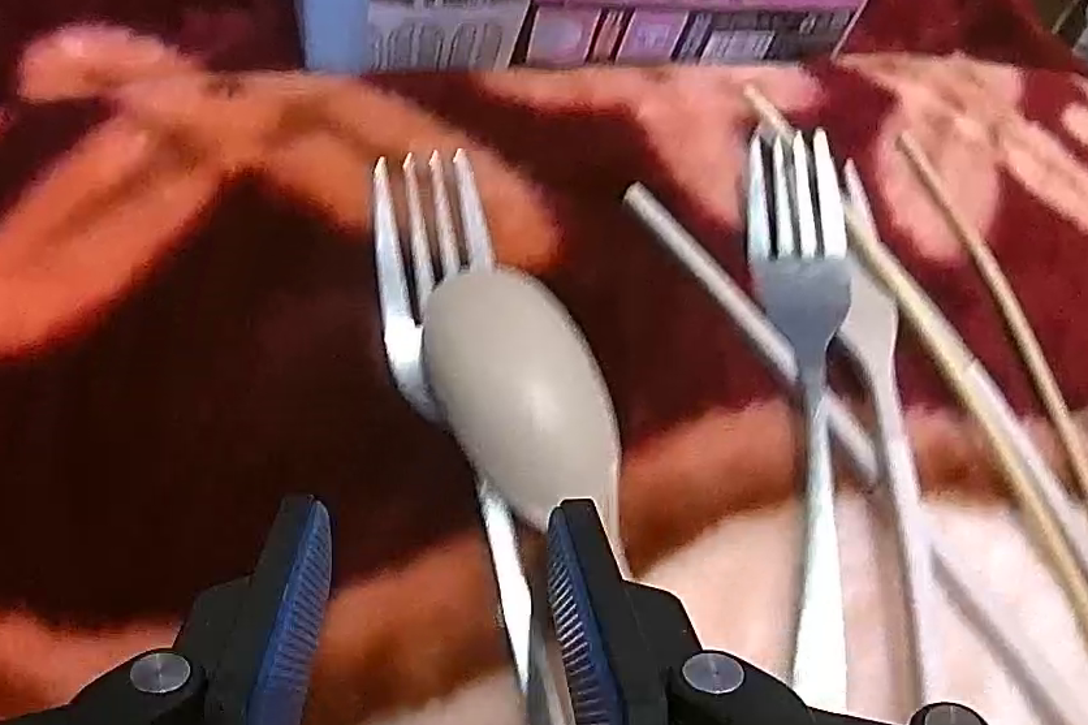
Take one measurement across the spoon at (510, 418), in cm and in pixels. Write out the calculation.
Real span ≈ 2.8 cm
Endpoints: (460, 444), (600, 375)
Span in the image = √((600 − 460)² + (444 − 375)²) = 156 px
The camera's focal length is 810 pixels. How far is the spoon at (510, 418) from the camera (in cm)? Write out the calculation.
Distance from the camera = focal length × real span ÷ span in the image = 810 × 2.8 ÷ 156 = 14.5 cm
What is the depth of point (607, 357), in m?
0.163
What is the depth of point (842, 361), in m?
0.167
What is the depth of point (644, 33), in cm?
21.5
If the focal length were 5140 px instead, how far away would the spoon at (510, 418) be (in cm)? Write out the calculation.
Distance from the camera = focal length × real span ÷ span in the image = 5140 × 2.8 ÷ 156 = 92.3 cm
